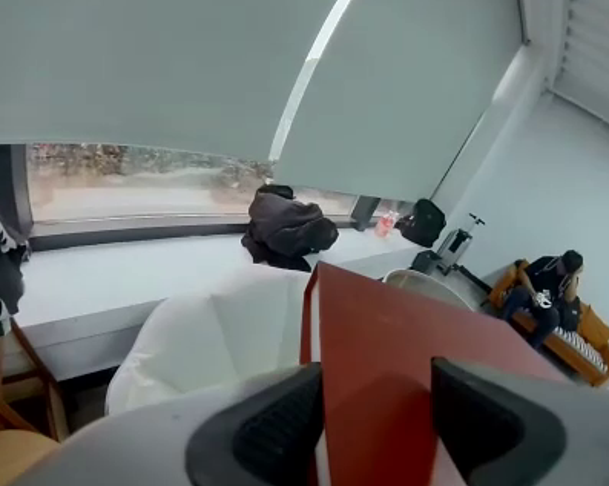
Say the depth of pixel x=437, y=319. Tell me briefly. It's 4.6 inches away.
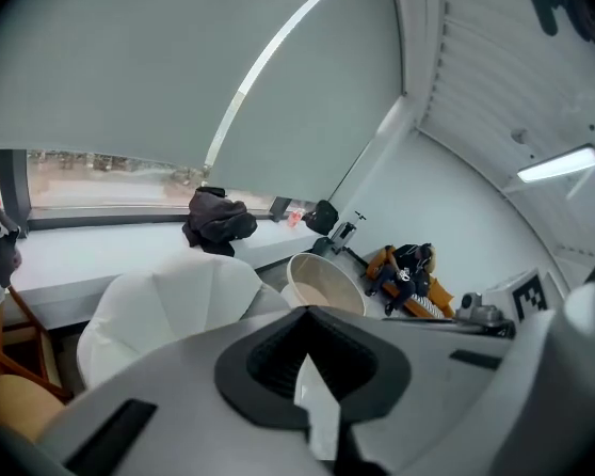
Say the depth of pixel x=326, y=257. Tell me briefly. It's 99.6 inches away.
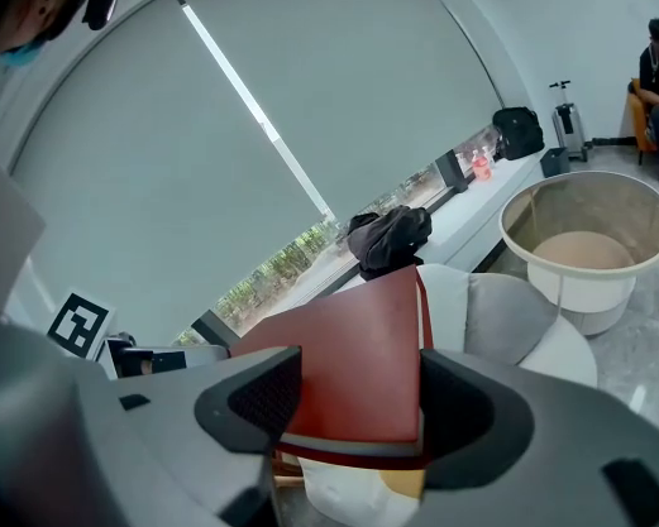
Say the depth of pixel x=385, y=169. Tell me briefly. It's 32.3 inches away.
